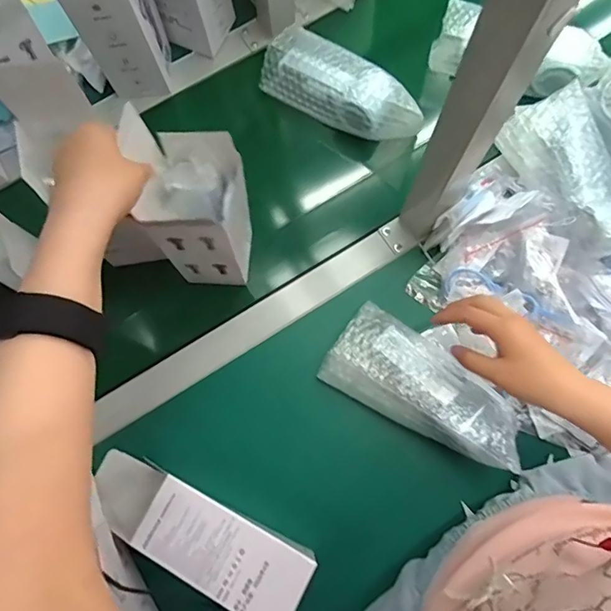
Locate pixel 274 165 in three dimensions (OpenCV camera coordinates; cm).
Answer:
(-5.7, -25.2, 87.4)

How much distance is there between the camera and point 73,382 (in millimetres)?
260

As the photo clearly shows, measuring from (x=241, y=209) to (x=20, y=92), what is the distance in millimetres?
213

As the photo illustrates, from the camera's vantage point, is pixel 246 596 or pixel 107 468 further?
pixel 107 468

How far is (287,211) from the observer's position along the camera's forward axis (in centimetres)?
94.4

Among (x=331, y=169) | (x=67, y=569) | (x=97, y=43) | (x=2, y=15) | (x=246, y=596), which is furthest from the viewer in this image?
(x=331, y=169)

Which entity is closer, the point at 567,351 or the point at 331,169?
the point at 567,351

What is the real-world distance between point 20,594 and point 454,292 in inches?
18.59

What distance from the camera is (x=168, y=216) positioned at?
0.412 meters

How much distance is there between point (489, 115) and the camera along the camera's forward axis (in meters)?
0.358

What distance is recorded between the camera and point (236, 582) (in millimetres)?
439

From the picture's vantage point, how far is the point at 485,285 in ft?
1.804

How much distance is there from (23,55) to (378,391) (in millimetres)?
514

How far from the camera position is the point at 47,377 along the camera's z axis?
25.0 centimetres

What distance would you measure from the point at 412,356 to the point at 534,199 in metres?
0.217

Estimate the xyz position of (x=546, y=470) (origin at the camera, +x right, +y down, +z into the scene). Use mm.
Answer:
(234, 161, 472)

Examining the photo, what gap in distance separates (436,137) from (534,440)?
0.341 metres

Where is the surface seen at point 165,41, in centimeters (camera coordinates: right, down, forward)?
(-18.0, -33.9, 62.4)

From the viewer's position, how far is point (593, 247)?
51.9 cm

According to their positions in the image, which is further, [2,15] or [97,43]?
[97,43]

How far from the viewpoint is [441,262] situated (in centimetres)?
57.1

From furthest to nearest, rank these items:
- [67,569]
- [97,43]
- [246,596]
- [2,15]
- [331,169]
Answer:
[331,169]
[97,43]
[2,15]
[246,596]
[67,569]

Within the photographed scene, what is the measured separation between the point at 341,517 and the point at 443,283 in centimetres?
29.4
